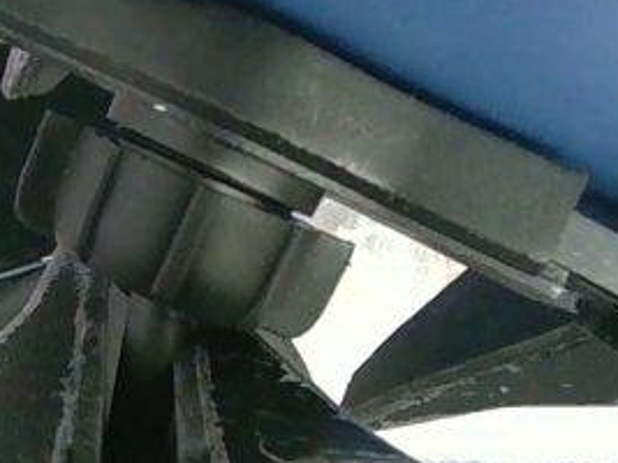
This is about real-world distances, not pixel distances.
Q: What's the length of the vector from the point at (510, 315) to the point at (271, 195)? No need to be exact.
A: 6 cm
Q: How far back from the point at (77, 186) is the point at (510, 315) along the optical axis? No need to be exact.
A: 5 cm
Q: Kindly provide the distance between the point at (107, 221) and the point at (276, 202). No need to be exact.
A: 2 cm
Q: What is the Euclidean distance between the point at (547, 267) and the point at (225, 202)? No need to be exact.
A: 3 cm
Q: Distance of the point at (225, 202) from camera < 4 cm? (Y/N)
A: N
